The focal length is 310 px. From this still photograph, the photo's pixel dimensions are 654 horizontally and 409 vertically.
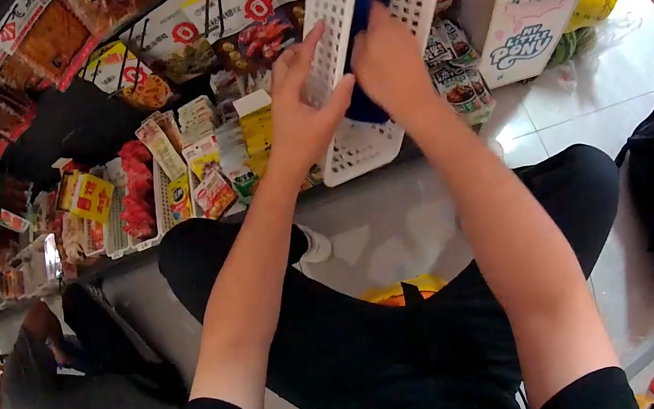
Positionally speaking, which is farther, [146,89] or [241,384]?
[146,89]

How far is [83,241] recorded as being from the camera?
81.1 centimetres

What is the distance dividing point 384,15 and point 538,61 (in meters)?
0.697

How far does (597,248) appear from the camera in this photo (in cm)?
30.0

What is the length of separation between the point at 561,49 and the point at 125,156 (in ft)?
4.529

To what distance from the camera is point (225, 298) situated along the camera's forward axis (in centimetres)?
30.6

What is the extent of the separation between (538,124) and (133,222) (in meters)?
1.205

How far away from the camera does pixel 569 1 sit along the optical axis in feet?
1.421

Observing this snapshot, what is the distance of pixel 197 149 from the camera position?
70.2 centimetres

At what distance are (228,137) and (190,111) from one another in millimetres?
172

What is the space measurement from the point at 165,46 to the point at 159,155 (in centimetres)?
31.1

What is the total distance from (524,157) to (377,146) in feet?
1.980

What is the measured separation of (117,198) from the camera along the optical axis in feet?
2.836

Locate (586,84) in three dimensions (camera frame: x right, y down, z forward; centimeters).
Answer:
(90.8, -41.9, 74.5)

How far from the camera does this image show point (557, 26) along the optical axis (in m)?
0.527

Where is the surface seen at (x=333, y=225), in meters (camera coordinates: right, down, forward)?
(0.020, 0.071, 1.042)

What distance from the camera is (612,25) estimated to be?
1.715 ft

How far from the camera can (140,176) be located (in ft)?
2.468

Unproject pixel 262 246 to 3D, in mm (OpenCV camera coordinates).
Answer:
(-68, 44, 320)
